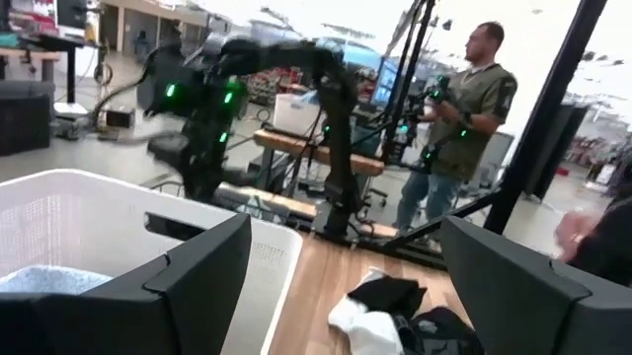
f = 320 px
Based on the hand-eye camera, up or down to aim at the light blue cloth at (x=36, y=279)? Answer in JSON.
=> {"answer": "down"}
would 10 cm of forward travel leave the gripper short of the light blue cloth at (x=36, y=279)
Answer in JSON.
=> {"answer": false}
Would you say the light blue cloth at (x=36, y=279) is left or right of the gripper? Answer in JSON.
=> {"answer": "left"}
